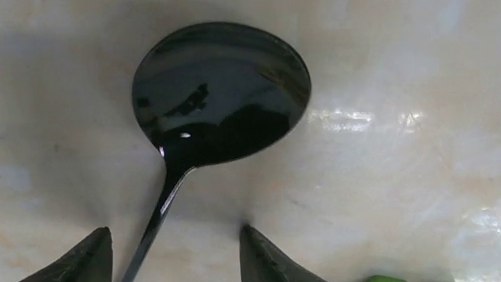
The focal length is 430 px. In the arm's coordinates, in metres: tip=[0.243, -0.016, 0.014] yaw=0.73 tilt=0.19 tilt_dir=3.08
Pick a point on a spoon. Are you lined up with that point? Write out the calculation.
Spoon: at (220, 92)
Going straight down, the gripper lands at: (177, 229)
Error right in the picture ≈ 0.012 m
Error up in the picture ≈ 0.060 m
Picture right, in the arm's axes = (cos(yaw), sin(yaw)) = (cos(0.73), sin(0.73)) = (0.745, 0.667)
Picture up, in the arm's axes = (-sin(yaw), cos(yaw)) = (-0.667, 0.745)
Move = error right · picture right + error up · picture up = 0.012 · (0.745, 0.667) + 0.060 · (-0.667, 0.745) = (-0.031, 0.053) m
Goal = tip + move = (0.243, -0.016) + (-0.031, 0.053) = (0.212, 0.037) m
Length of the move = √((-0.031)² + 0.053²) = 0.061 m
Lined up (within 0.02 m)? 0.061 ≥ 0.02, so no
